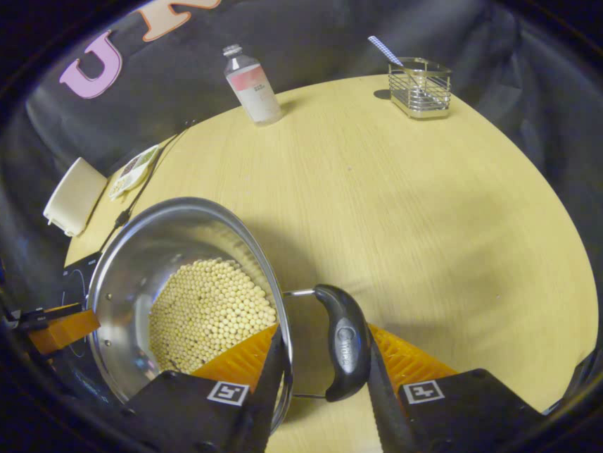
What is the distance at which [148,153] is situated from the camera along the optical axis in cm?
47.1

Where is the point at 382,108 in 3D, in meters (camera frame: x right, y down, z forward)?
(0.132, -0.233, 0.322)

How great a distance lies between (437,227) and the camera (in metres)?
0.19

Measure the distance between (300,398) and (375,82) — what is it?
62.3 centimetres

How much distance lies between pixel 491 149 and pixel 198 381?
0.39 m

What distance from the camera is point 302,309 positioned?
179 millimetres

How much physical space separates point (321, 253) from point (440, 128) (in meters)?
0.28

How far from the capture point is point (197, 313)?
0.20 meters

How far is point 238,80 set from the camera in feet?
0.94

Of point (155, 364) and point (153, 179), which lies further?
point (153, 179)

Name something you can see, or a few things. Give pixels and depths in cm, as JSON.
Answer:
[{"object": "pot", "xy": [152, 245], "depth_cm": 21.0}]

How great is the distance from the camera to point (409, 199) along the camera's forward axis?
21.2cm

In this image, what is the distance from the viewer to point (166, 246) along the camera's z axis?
0.22 m

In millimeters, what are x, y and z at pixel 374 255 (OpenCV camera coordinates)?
(65, 29, 191)

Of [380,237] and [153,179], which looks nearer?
[380,237]

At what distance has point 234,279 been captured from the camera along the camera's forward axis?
0.20 metres

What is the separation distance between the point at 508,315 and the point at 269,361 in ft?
0.64

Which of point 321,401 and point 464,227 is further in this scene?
point 464,227
